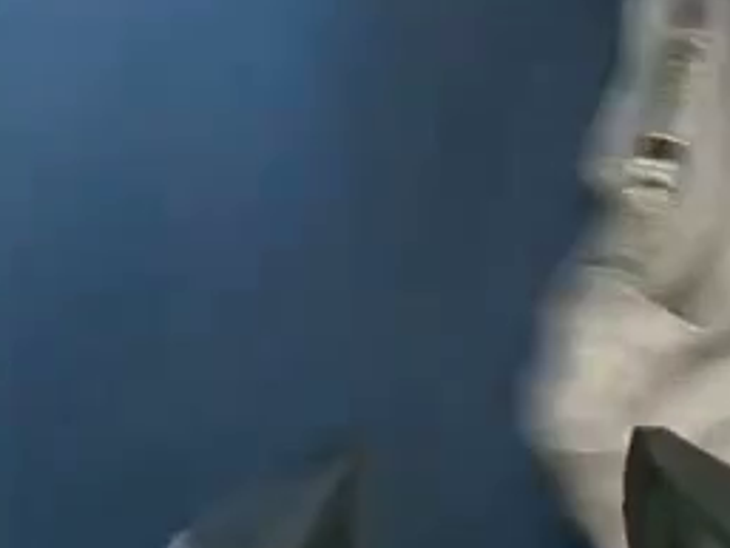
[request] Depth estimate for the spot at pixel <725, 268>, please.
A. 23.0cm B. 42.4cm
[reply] A
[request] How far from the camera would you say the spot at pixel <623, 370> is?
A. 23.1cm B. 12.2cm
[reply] A
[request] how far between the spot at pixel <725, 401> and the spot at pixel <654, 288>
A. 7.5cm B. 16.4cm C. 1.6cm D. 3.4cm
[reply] D
